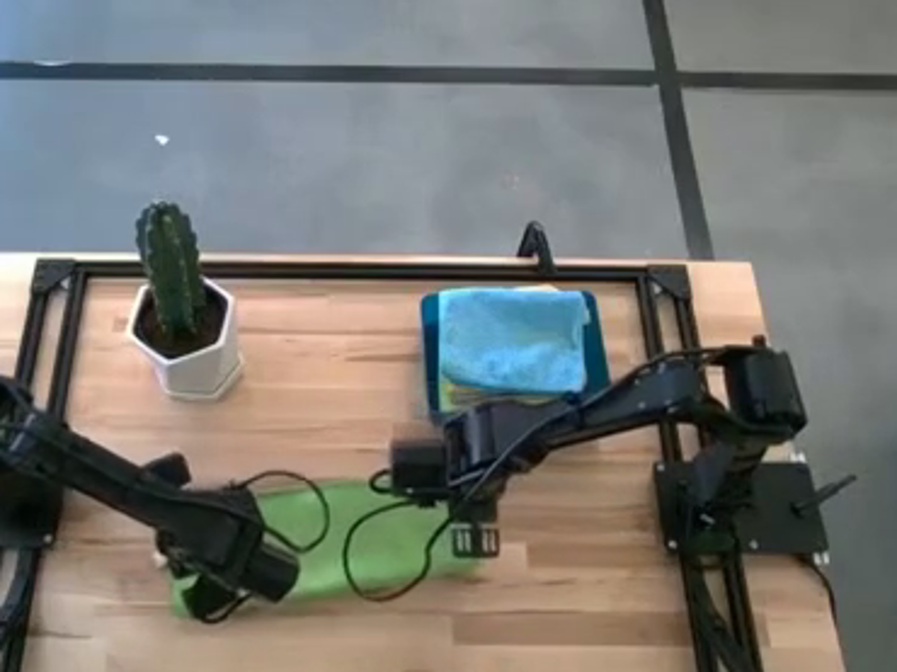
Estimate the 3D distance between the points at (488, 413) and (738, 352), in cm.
23.3
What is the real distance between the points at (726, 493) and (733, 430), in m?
0.245
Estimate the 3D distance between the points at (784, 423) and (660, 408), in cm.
10.8
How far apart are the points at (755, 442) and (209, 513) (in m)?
0.500
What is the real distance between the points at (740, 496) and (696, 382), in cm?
28.5
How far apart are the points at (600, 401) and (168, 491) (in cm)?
40.6
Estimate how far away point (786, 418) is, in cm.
67.5
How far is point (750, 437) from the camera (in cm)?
68.2
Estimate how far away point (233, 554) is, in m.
0.724
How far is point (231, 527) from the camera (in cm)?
72.5
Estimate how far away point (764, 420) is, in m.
0.679
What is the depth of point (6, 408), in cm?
70.1
